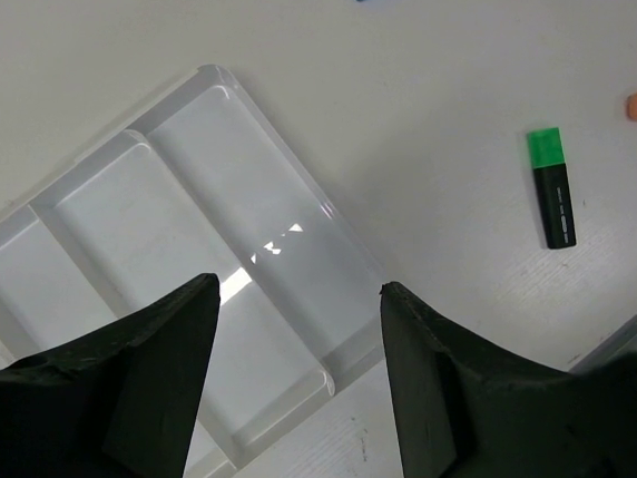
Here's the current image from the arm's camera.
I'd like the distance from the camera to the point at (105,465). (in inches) 2.9 in
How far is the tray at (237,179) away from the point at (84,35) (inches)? 7.0 in
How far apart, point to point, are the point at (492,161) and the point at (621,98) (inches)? 5.3 in
